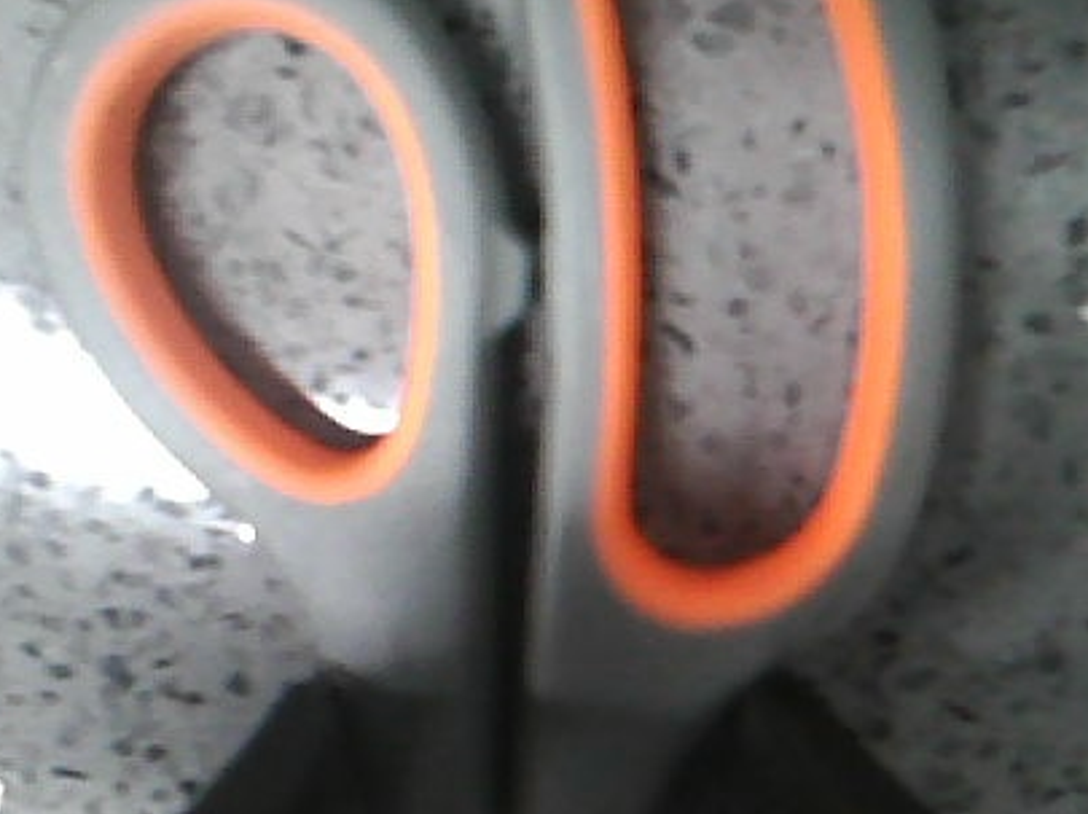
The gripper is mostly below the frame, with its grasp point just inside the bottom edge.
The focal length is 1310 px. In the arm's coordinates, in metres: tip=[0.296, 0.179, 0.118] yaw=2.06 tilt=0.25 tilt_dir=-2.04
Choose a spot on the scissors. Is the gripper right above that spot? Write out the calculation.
Scissors: pixel (584, 342)
Going straight down, the gripper lands at: (558, 777)
Offset right in the image ≈ 0.004 m
Offset up in the image ≈ 0.039 m
Image right, in the arm's axes = (cos(yaw), sin(yaw)) = (cos(2.06), sin(2.06)) = (-0.470, 0.883)
Image up, in the arm's axes = (-sin(yaw), cos(yaw)) = (-0.883, -0.470)
Move = offset right × image right + offset up × image up = 0.004 × (-0.470, 0.883) + 0.039 × (-0.883, -0.470) = (-0.036, -0.015) m
Goal = tip + move = (0.296, 0.179) + (-0.036, -0.015) = (0.260, 0.164) m
Distance to move = √((-0.036)² + (-0.015)²) = 0.039 m
Lined up (within 0.02 m)? 0.039 ≥ 0.02, so no
